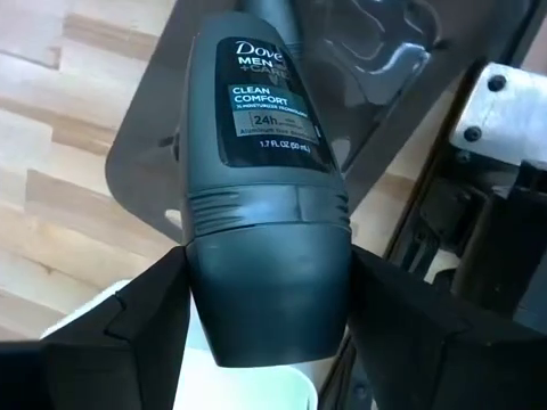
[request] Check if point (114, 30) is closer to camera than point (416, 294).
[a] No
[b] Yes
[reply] a
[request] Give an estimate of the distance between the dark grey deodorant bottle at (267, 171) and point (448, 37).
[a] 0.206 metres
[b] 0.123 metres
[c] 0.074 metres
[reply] a
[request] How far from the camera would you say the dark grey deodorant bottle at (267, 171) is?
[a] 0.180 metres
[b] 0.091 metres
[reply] b
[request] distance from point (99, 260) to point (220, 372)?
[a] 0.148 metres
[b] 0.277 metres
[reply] a
